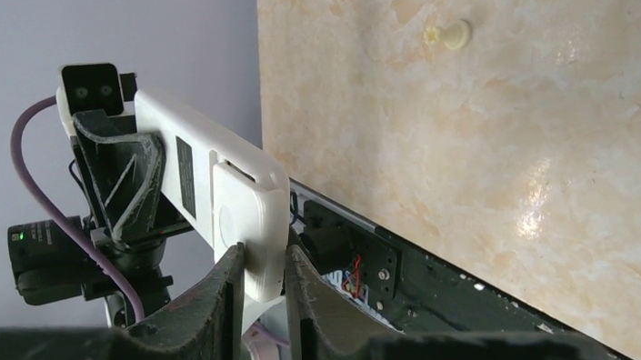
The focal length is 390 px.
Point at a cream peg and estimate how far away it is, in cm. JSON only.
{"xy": [447, 36], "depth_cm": 33.5}
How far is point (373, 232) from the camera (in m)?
0.496
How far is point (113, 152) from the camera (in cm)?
25.1
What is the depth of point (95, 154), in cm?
25.9
